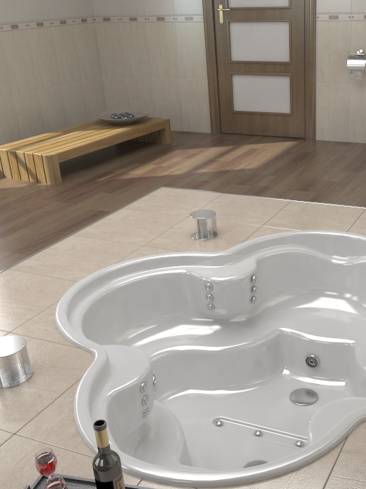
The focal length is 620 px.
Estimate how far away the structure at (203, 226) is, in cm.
352.2
